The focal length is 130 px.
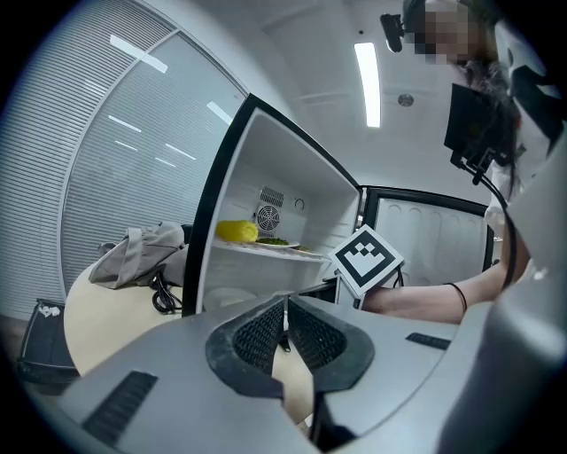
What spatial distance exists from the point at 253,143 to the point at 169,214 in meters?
1.045

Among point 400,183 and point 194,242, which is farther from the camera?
point 400,183

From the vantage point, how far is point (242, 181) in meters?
0.376

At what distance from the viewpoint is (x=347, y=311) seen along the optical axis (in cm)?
7.1

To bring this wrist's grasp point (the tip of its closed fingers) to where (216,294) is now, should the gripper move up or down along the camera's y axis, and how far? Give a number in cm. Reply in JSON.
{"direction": "down", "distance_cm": 11.8}

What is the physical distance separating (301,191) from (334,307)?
456 millimetres

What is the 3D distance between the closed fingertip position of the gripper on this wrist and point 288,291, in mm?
408

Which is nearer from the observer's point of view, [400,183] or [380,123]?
[380,123]

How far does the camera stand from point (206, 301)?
0.260 m

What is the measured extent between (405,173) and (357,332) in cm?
307.5

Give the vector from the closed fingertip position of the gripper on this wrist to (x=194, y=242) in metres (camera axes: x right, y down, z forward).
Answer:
(-0.128, -0.034, 0.048)

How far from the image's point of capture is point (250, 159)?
0.328m

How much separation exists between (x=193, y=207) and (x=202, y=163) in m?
0.393

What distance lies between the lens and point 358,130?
7.170 ft

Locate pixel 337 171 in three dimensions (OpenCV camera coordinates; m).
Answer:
(0.133, -0.142, 0.311)

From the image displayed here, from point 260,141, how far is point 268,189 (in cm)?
19.1

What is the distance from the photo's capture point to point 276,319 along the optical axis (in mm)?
89

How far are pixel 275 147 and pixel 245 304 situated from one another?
0.296 m

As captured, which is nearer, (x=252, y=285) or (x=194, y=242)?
(x=194, y=242)

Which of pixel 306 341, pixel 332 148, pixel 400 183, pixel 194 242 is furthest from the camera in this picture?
pixel 332 148

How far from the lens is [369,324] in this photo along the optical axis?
55mm

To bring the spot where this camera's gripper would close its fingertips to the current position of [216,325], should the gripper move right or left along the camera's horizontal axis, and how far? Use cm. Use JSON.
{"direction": "left", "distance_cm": 4.5}

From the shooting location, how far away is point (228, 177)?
0.173 meters

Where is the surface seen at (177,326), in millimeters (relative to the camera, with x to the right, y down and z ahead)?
(-57, 53, 50)

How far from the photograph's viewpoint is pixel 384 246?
0.430ft

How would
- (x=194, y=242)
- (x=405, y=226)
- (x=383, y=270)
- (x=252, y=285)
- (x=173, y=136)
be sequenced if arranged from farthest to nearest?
(x=173, y=136), (x=252, y=285), (x=405, y=226), (x=194, y=242), (x=383, y=270)

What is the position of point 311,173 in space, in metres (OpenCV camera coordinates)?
(0.074, -0.151, 0.352)
